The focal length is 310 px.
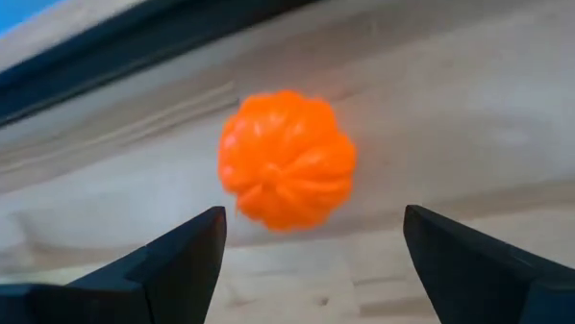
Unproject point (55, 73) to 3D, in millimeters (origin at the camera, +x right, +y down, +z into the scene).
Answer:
(-111, -42, 149)

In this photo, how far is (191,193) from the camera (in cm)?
16.0

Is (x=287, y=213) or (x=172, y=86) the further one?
(x=172, y=86)

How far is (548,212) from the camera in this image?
4.55 inches

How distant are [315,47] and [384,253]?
0.305 feet

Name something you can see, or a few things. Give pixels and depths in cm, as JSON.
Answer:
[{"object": "orange fruit", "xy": [286, 160], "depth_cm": 10.1}]

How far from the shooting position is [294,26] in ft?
0.417

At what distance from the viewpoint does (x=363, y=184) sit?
0.437 ft

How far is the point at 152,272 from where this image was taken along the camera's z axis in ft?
0.203

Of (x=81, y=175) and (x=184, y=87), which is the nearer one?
(x=184, y=87)

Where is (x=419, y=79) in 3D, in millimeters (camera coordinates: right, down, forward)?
(50, -31, 118)

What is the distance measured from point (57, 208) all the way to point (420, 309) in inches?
8.41

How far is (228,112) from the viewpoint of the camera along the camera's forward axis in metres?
0.144

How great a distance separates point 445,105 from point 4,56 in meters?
0.205

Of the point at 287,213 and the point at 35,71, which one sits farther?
the point at 35,71

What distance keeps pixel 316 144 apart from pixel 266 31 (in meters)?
0.060

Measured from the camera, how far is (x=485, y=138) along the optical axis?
116 mm

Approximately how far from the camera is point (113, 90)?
6.30 inches
